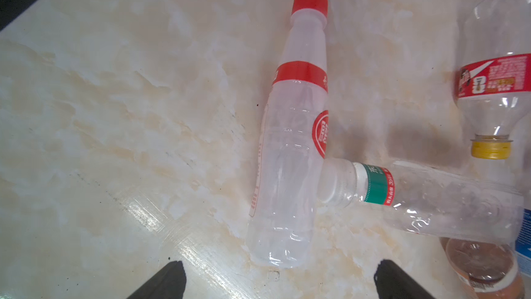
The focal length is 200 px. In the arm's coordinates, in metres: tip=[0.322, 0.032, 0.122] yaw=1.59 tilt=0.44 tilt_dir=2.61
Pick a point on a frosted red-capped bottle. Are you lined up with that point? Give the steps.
Frosted red-capped bottle: pixel (293, 160)
Going straight down, the gripper lands at: (259, 224)
Offset right in the image ~ 0.027 m
Offset up in the image ~ 0.044 m
Image right, in the arm's axes = (cos(yaw), sin(yaw)) = (cos(1.59), sin(1.59)) = (-0.019, 1.000)
Image up, in the arm's axes = (-sin(yaw), cos(yaw)) = (-1.000, -0.019)
Move = offset right * image right + offset up * image up = 0.027 * (-0.019, 1.000) + 0.044 * (-1.000, -0.019) = (-0.045, 0.026) m
Goal = tip + move = (0.322, 0.032) + (-0.045, 0.026) = (0.277, 0.058) m
Length of the move = sqrt((-0.045)**2 + 0.026**2) = 0.052 m
Lined up (within 0.02 m)? 0.052 >= 0.02, so no
